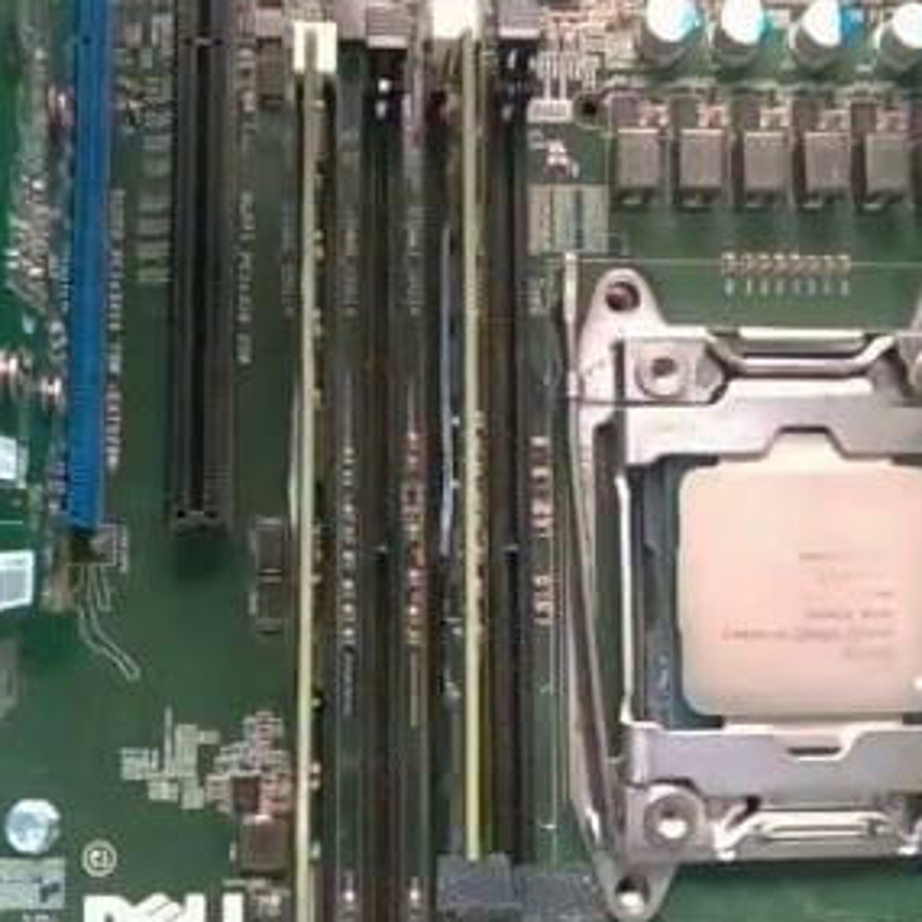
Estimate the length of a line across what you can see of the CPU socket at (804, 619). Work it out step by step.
Real size ~ 8.4 cm
Opposite edges: (796, 331), (811, 858)
Apparent size = sqrt((811 - 796)**2 + (858 - 331)**2) = 527 px
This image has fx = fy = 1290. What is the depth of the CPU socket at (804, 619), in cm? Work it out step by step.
Distance from the camera = focal length * real size / apparent size = 1290 * 8.4 / 527 = 20.6 cm
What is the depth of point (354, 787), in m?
0.198
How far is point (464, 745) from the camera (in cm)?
20.0
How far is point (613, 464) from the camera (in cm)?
20.4
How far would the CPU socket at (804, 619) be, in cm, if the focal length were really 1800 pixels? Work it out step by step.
Distance from the camera = focal length * real size / apparent size = 1800 * 8.4 / 527 = 28.7 cm
